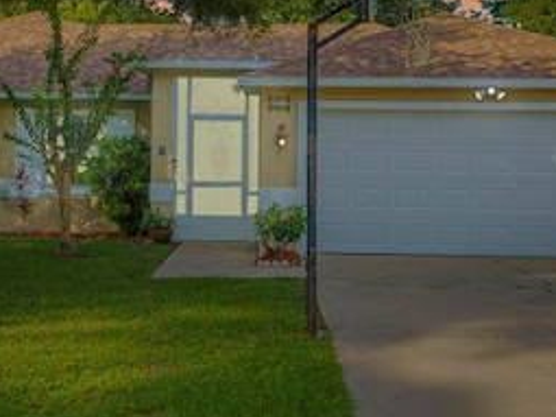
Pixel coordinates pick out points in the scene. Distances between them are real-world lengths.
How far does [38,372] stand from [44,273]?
476 centimetres

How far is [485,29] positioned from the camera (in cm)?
1616

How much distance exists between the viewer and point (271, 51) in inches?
644

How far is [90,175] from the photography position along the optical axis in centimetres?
1501

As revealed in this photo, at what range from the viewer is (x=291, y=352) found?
689cm

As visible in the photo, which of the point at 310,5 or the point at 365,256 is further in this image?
the point at 310,5

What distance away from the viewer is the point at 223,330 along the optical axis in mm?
7650

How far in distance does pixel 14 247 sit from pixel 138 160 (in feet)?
8.64

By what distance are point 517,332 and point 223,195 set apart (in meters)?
7.59

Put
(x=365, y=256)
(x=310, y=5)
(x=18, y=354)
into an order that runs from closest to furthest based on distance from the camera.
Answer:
(x=18, y=354)
(x=365, y=256)
(x=310, y=5)

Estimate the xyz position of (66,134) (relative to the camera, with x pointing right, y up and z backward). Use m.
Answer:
(-2.87, 1.00, -12.67)

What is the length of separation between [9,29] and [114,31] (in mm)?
2339

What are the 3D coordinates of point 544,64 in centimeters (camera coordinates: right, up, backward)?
(381, 208, -1397)

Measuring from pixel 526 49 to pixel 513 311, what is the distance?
266 inches

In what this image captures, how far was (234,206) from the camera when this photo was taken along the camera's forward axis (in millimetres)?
15091

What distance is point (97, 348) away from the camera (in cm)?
691

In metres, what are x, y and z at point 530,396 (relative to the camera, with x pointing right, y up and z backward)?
(1.55, -1.15, -6.10)

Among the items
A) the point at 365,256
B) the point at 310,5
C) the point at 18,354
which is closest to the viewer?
the point at 18,354

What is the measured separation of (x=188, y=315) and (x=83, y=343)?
1.40 meters

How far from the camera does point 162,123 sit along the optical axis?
15.0 metres

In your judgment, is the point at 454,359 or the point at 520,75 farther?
the point at 520,75

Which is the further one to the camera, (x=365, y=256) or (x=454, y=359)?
(x=365, y=256)

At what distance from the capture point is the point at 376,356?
7.01 m
